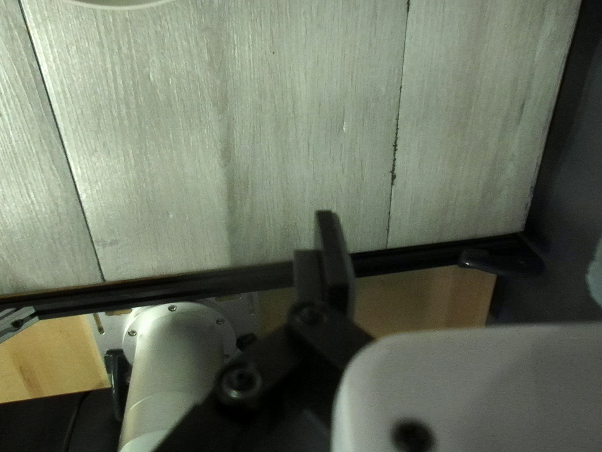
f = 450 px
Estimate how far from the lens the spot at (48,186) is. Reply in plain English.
Estimated at 40.3 centimetres.
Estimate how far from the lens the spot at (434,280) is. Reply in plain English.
Estimated at 54.8 centimetres.
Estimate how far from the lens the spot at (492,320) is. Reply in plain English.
Estimated at 59.9 centimetres.
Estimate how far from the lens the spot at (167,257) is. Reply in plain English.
Estimated at 46.4 centimetres.
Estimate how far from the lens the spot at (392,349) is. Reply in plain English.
Estimated at 8.1 centimetres.
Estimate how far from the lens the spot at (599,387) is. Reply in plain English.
Estimated at 7.4 centimetres.
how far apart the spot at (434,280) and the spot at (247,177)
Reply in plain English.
26.5 centimetres
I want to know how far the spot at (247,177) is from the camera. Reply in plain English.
Roughly 43.3 centimetres.
